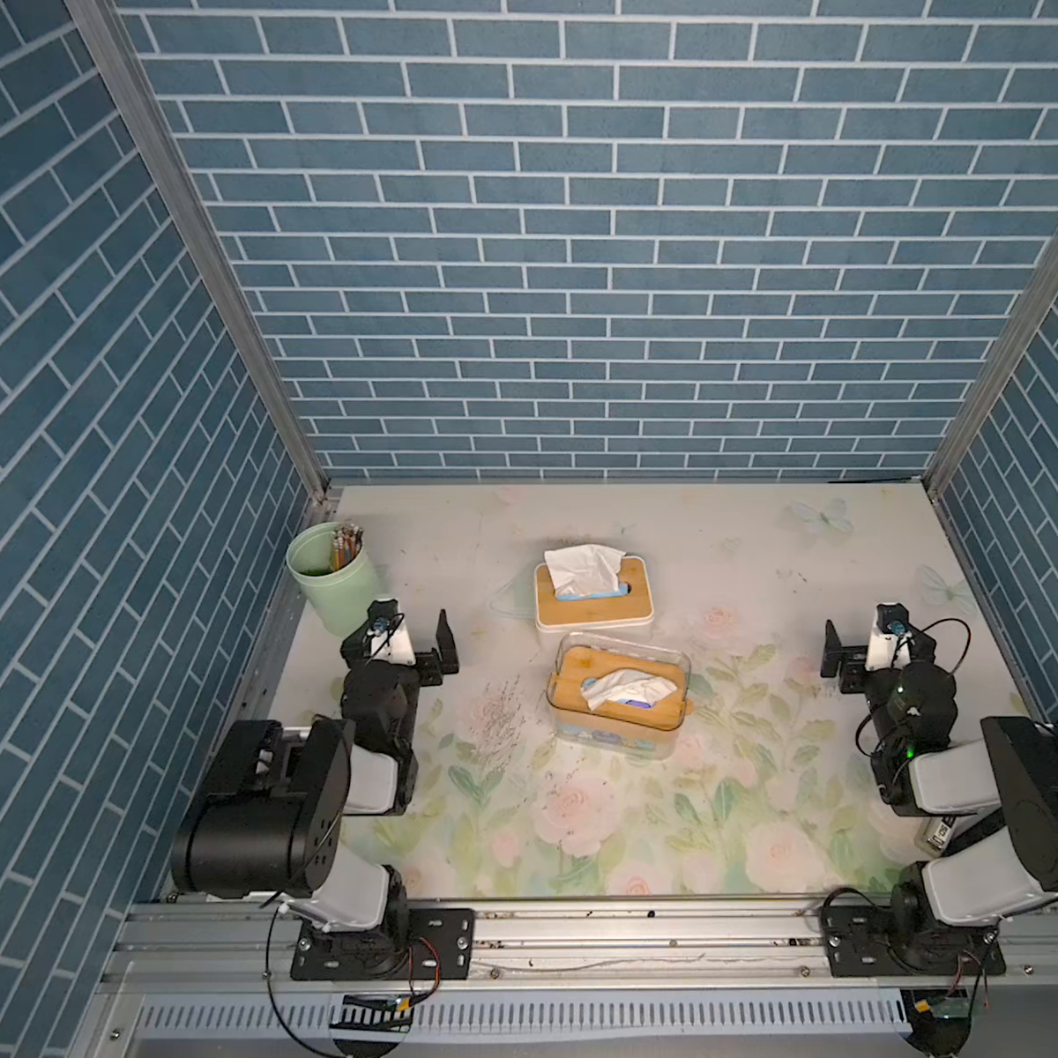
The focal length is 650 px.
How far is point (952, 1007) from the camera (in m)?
0.722
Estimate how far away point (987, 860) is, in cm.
56.5
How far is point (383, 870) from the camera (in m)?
0.654
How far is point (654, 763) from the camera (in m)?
0.894
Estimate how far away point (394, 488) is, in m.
1.238
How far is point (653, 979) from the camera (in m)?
0.737
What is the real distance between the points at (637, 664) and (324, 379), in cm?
70.5
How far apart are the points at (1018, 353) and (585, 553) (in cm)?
75.9
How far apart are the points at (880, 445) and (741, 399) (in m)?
0.299
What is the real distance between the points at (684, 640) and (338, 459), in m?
0.734
